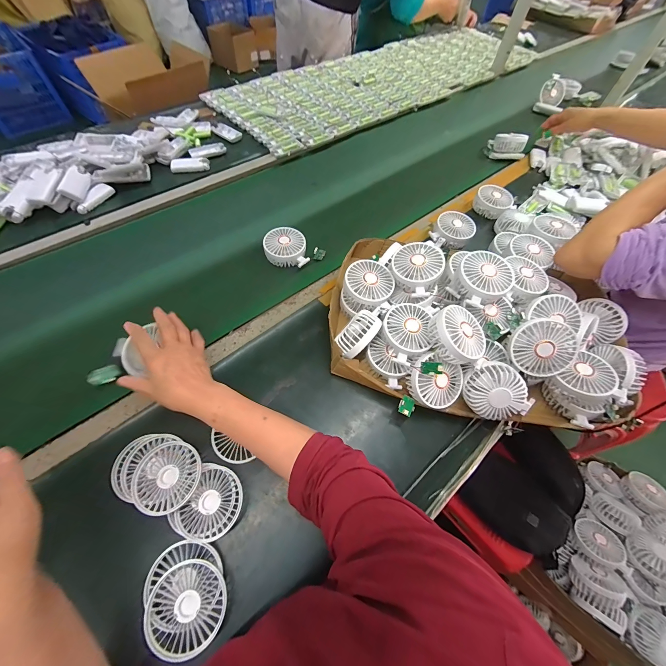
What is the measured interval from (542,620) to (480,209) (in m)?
1.132

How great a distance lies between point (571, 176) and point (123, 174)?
1123 mm

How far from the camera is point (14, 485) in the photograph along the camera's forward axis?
0.928ft

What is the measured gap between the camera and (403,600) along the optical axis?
0.590ft

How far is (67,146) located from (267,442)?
92.7cm

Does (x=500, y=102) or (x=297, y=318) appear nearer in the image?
(x=297, y=318)

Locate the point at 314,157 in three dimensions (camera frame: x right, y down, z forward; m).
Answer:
(-0.053, -0.487, 0.815)

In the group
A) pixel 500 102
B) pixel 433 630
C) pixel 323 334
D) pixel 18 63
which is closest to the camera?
pixel 433 630

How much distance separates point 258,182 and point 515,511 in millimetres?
975

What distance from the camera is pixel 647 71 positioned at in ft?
3.884

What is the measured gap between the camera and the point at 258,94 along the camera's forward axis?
0.938 meters

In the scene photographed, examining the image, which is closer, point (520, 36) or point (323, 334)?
point (323, 334)

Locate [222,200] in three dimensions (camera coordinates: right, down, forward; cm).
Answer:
(-26.6, -32.0, 70.8)

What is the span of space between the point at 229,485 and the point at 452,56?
162.8cm

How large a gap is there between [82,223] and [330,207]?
551 millimetres

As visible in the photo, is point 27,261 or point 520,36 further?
point 520,36

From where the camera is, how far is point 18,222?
62.0 centimetres

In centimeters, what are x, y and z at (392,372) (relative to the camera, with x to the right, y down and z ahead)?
(9.8, 6.6, 48.7)

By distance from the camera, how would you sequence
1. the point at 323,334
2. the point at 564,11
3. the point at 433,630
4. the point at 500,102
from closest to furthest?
the point at 433,630, the point at 323,334, the point at 500,102, the point at 564,11

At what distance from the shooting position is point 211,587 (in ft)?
1.185

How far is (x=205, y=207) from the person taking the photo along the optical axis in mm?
687

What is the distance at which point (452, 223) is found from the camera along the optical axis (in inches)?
25.68

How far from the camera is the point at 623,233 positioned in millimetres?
446
